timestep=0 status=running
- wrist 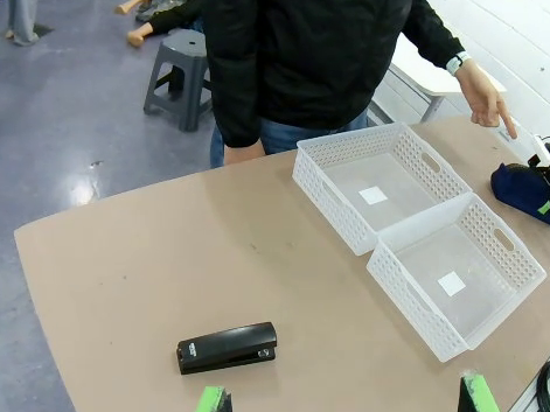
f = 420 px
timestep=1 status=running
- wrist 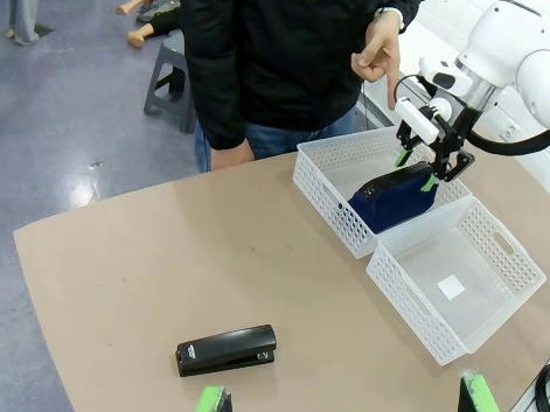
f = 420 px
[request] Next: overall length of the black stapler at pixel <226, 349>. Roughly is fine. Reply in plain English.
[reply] I'd put the black stapler at pixel <226, 349> at 5 inches.
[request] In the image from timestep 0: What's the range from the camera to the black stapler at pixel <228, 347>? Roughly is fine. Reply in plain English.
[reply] I'd estimate 18 inches.
